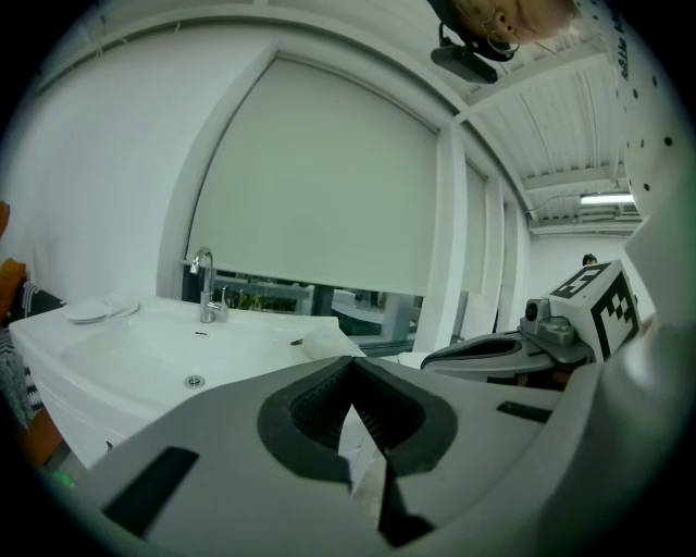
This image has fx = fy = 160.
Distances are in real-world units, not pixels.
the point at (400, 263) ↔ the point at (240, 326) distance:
96 centimetres
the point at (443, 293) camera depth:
110 centimetres
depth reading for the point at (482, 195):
160 centimetres
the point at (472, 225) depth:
149 centimetres
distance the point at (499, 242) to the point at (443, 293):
126 centimetres
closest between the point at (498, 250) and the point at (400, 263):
the point at (400, 263)
